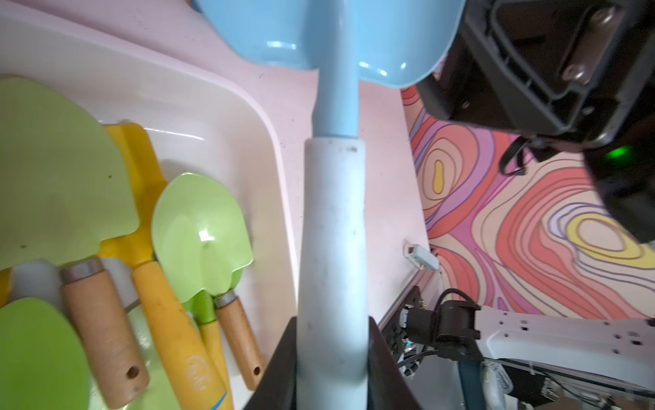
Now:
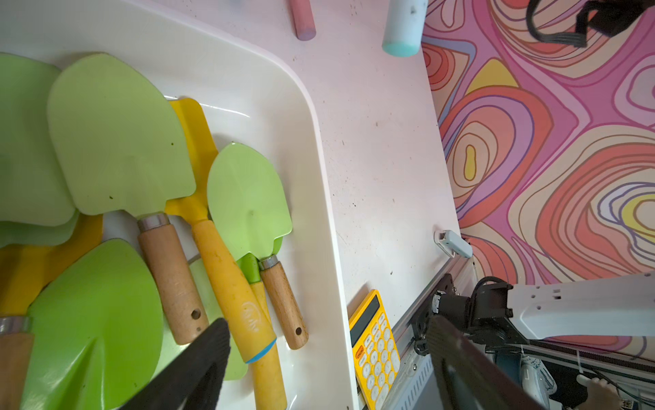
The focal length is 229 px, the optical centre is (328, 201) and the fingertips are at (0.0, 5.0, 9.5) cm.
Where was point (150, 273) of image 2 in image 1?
[75, 332]
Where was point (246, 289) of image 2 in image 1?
[193, 340]
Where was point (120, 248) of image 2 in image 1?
[34, 307]
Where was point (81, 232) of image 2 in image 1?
out of view
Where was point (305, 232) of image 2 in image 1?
[267, 263]
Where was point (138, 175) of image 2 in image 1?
[62, 216]
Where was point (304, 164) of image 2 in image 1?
[265, 193]
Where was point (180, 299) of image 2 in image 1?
[112, 358]
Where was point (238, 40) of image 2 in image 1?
[187, 67]
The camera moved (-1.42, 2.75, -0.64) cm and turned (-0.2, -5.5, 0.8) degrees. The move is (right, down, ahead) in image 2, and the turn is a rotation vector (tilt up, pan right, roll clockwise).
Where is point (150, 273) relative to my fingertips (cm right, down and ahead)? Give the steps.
Match in image 1: (75, 332)
Lens distortion: small
Corrected for the turn = (75, 332) rotated by (0.2, 5.5, -0.8) degrees = (121, 322)
Shift in y = 322 - 273 = 49 px
Pixels from centre = 322 - 201 = 121 px
Depth = (focal length · move down - pixels from centre · move ahead) / shift = (229 · 2.75 - 121 · (-0.64)) / 49 = (629.75 - (-77.44)) / 49 = 707.19 / 49 = 14.4 cm
Right of the camera ≈ -11.2 cm
Down from the camera ≈ 4.2 cm
Offset = (right, down, depth) - fingertips = (-11.2, 4.2, 14.4) - (0.0, 5.0, 9.5) = (-11.2, -0.8, 4.9) cm
Between the fingers? no
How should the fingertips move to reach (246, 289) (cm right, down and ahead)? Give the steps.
Match in image 1: (193, 340)
Lens distortion: small
Corrected for the turn = (193, 340) rotated by (0.2, 5.5, -0.8) degrees = (223, 334)
Shift in y = 334 - 289 = 45 px
Pixels from centre = 334 - 201 = 133 px
Depth = (focal length · move down - pixels from centre · move ahead) / shift = (229 · 2.75 - 133 · (-0.64)) / 45 = (629.75 - (-85.12)) / 45 = 714.87 / 45 = 15.9 cm
Right of the camera ≈ -5.7 cm
Down from the camera ≈ 5.7 cm
Offset = (right, down, depth) - fingertips = (-5.7, 5.7, 15.9) - (0.0, 5.0, 9.5) = (-5.7, 0.7, 6.4) cm
Between the fingers? no
